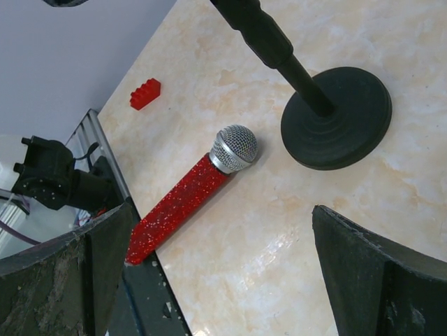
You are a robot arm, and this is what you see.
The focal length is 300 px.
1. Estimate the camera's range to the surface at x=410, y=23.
It's 29.0 centimetres away.
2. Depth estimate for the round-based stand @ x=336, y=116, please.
Roughly 28.6 centimetres from the viewpoint.
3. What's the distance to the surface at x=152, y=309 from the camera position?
About 37.3 centimetres.
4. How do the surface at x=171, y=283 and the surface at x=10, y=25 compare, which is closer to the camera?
It looks like the surface at x=171, y=283 is nearer.
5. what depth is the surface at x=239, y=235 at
That's 33.2 centimetres.
